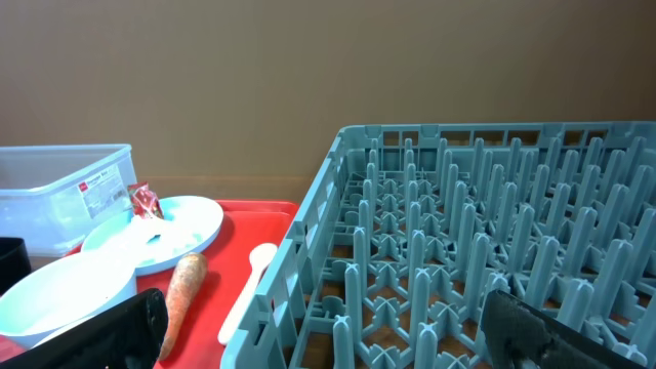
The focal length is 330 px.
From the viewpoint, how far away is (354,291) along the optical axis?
264 millimetres

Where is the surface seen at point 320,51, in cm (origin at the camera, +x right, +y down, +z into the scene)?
(-0.8, -21.8, 54.9)

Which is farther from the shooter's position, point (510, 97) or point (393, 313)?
point (510, 97)

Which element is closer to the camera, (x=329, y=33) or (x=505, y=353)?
(x=505, y=353)

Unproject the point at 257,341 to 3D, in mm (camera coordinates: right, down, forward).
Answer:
(-45, 106, 221)

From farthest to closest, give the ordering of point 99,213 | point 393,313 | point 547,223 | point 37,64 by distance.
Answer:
point 37,64 > point 99,213 > point 547,223 > point 393,313

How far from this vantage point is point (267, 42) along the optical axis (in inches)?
21.89

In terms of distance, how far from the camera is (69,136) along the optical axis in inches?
27.59

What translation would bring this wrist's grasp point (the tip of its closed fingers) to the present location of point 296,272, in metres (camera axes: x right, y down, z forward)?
(-0.024, 0.043, 0.196)

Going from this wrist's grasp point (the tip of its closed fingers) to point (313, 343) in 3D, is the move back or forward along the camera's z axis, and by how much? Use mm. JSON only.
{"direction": "forward", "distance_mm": 209}

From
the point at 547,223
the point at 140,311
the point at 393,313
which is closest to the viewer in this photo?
the point at 140,311

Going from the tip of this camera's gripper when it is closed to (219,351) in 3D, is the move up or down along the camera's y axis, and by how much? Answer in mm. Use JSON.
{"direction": "down", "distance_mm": 118}

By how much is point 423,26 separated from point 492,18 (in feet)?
0.329

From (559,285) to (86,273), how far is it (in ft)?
1.634

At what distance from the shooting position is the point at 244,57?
57.3 centimetres

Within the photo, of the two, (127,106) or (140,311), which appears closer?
(140,311)

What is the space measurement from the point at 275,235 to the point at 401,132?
274mm

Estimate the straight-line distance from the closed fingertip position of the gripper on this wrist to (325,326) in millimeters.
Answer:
235

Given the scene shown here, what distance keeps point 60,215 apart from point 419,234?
0.466m

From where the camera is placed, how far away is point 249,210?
1.747 ft

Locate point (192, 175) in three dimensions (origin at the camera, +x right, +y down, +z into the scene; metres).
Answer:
(-0.277, -0.016, 0.694)

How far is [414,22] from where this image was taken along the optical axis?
511mm

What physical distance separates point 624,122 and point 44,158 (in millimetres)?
984

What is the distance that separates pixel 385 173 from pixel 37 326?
494 millimetres

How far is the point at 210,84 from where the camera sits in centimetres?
60.3

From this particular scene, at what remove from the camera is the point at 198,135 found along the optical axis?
0.652 m

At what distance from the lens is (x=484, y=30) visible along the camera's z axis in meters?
0.503
